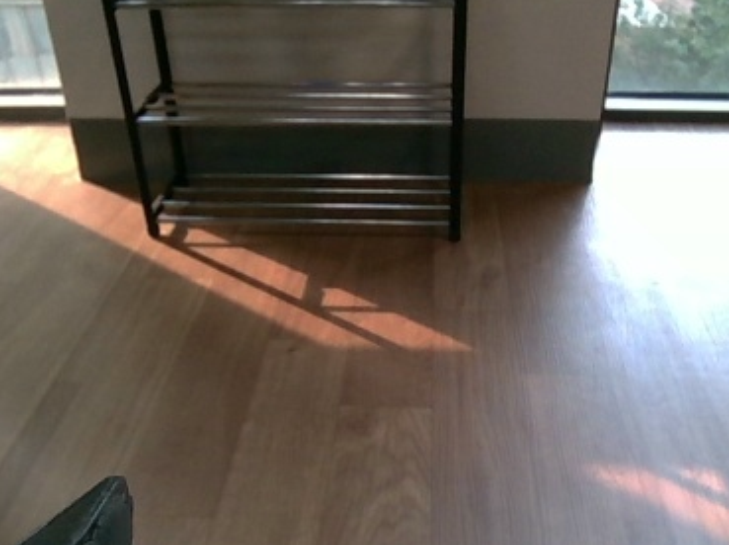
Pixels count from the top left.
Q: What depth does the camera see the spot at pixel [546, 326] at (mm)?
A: approx. 1052 mm
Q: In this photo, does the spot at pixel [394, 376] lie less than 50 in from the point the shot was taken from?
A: yes
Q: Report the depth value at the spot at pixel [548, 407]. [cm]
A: approx. 89.7 cm
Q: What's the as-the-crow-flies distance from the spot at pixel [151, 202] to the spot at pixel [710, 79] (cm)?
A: approx. 121.0 cm
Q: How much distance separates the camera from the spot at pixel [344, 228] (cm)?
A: approx. 132.8 cm
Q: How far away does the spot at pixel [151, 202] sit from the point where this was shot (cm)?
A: approx. 135.5 cm
